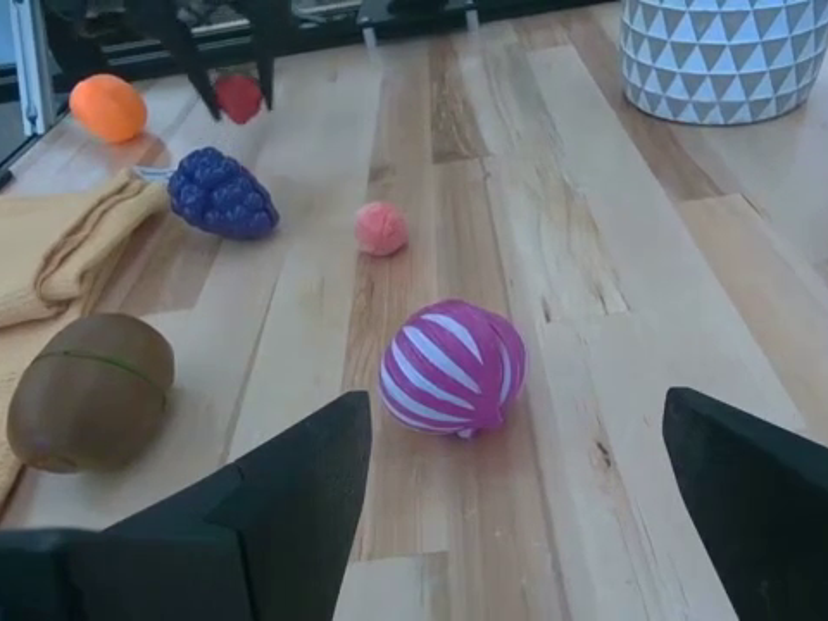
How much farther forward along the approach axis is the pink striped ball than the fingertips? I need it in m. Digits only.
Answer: 0.074
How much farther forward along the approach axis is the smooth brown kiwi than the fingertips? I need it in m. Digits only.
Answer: 0.082
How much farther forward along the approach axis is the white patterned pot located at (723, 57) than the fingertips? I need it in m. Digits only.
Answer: 0.266
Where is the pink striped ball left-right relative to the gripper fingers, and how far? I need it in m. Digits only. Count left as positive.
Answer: +0.014
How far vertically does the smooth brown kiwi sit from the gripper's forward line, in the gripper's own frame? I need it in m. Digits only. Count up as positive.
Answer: -0.049
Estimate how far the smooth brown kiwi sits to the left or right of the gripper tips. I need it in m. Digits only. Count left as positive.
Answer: +0.149
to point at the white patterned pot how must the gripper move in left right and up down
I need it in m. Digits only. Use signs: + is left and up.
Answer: (-0.141, +0.082)
